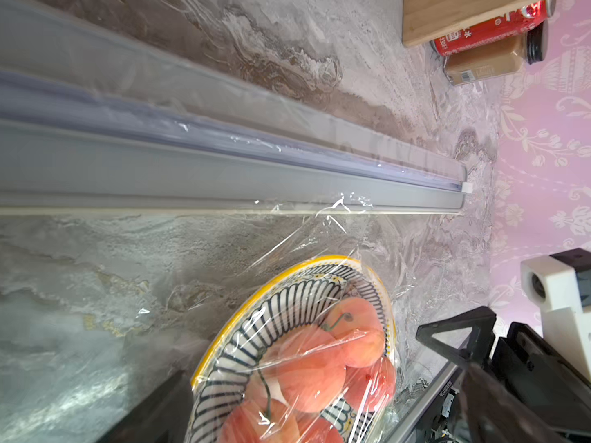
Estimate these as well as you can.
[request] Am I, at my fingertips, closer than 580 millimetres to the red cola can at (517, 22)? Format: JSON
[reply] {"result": true}
